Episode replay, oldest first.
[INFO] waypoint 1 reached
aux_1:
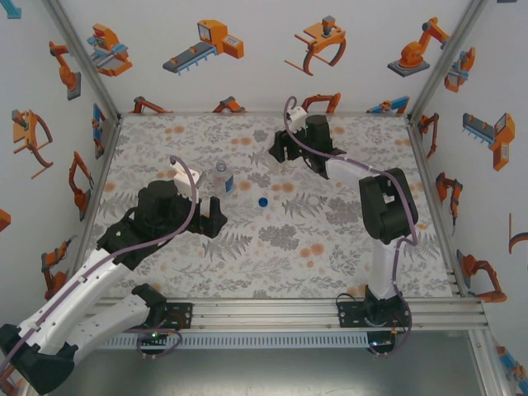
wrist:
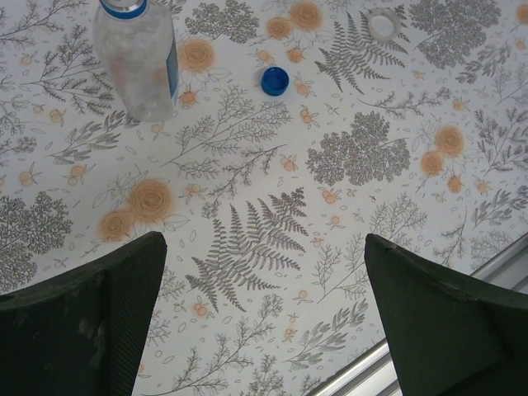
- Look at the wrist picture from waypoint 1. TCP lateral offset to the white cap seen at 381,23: 150 mm to the right
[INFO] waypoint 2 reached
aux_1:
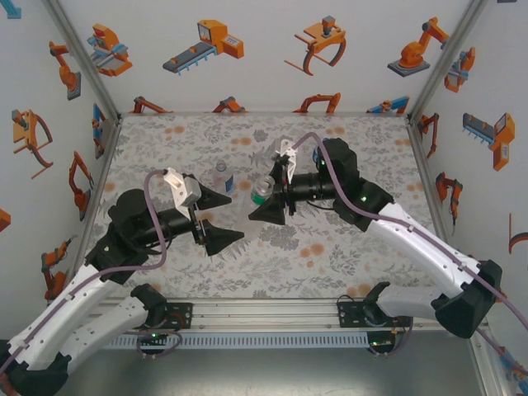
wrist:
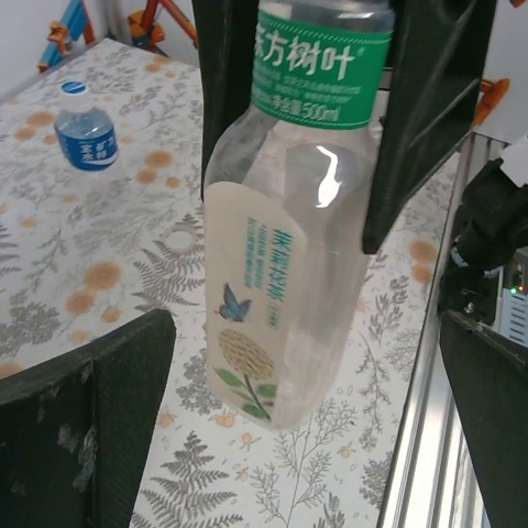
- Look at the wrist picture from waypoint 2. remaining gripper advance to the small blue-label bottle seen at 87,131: 332 mm
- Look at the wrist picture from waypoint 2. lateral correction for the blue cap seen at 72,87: left
